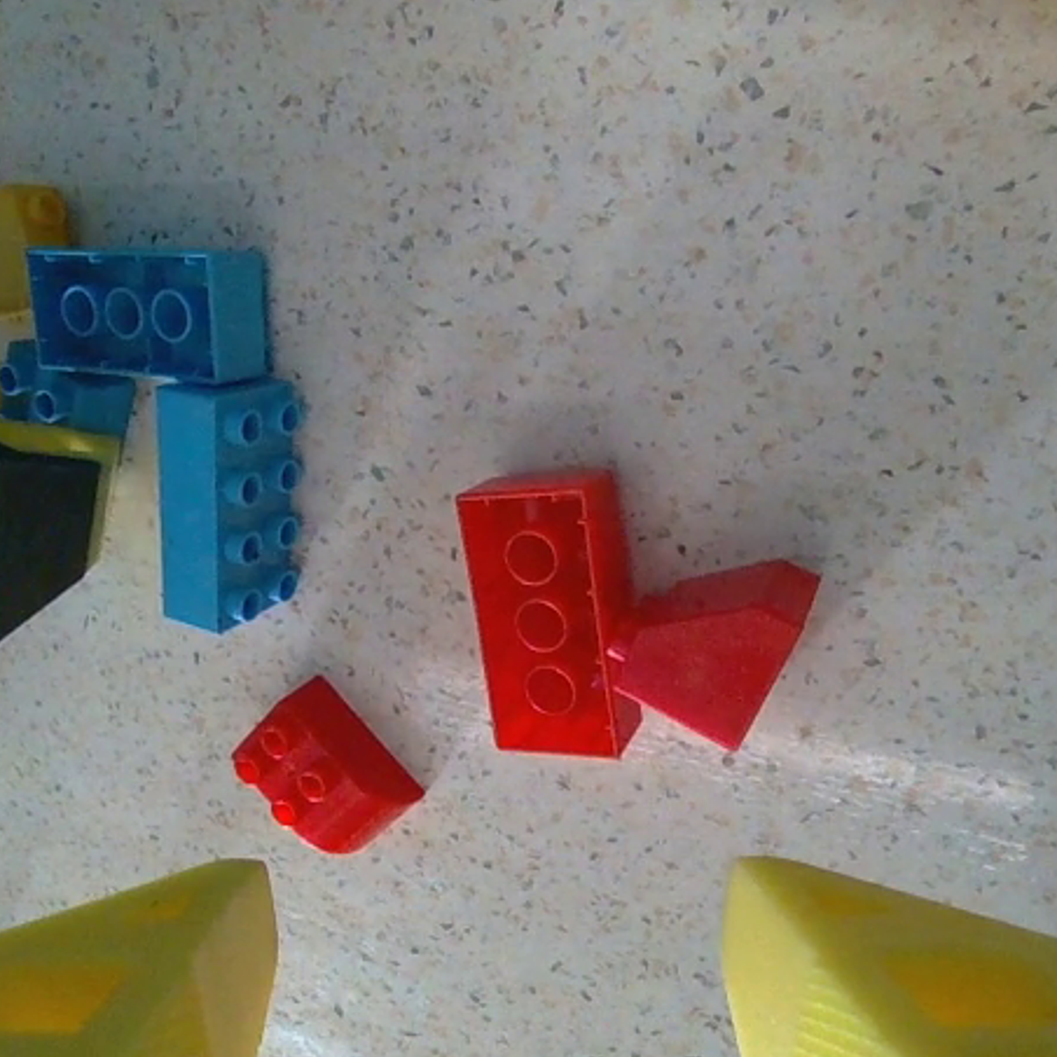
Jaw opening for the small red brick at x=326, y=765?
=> about 46 mm
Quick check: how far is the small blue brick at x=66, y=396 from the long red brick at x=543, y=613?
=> about 150 mm
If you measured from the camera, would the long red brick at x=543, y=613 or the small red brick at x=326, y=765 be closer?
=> the long red brick
